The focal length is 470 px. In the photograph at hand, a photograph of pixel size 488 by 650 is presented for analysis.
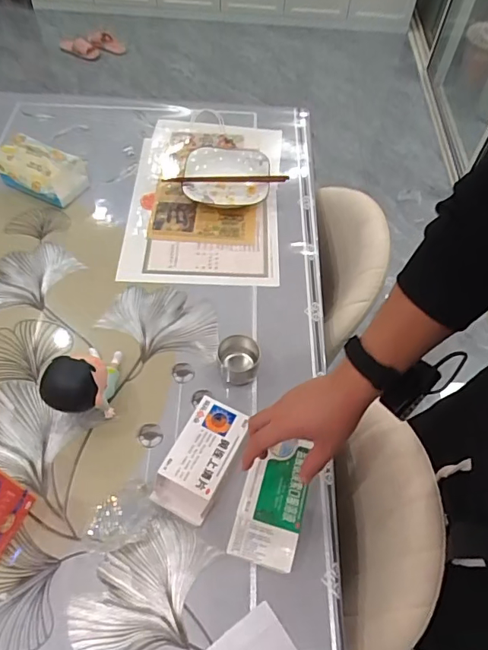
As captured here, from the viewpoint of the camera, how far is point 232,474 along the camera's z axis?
2.130 feet

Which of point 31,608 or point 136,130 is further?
point 136,130

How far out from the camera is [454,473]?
580 millimetres

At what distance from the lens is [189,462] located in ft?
2.125

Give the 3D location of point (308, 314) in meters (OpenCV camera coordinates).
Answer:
(0.114, -0.018, 0.833)

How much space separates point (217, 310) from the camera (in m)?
0.833

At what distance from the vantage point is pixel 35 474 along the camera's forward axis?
66.8 cm

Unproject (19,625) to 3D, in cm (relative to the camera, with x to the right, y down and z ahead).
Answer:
(-27.0, 36.1, 57.0)

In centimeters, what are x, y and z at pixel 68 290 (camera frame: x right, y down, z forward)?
(-31.4, -6.2, 84.9)

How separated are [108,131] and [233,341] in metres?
0.700

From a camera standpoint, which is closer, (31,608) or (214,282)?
(31,608)

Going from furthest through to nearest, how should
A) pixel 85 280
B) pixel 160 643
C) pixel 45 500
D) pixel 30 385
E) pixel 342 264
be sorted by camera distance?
1. pixel 342 264
2. pixel 85 280
3. pixel 30 385
4. pixel 45 500
5. pixel 160 643

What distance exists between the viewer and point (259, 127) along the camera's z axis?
44.86 inches

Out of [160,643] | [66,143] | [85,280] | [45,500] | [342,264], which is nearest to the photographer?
[160,643]

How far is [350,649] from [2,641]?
1.457ft

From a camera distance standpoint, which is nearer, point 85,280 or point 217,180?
point 85,280

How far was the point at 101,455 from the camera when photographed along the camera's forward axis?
68.4cm

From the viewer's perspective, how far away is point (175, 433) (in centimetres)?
70.5

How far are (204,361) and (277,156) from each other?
59.4 cm

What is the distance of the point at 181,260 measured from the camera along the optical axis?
2.954 ft

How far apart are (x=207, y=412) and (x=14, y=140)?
0.710 m

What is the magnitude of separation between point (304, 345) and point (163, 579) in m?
0.399

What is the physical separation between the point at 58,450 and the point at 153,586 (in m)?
0.229
